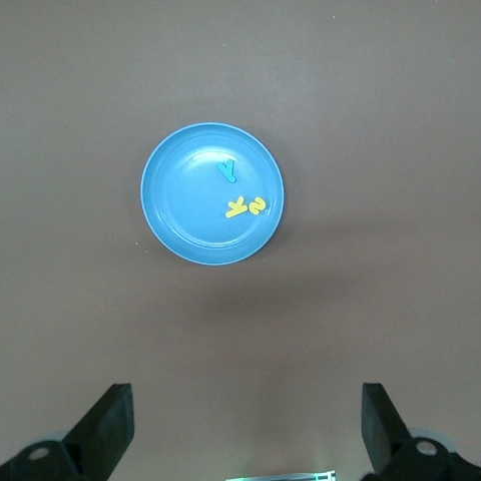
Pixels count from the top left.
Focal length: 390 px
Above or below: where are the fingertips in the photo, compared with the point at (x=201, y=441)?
The fingertips appear above the point at (x=201, y=441) in the photo.
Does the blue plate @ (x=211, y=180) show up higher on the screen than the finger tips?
Yes.
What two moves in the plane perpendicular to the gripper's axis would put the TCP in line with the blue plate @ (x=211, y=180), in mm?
Move 78 millimetres to the left and 118 millimetres up.
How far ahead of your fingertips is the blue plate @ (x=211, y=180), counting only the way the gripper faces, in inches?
Estimated 15.6 inches.
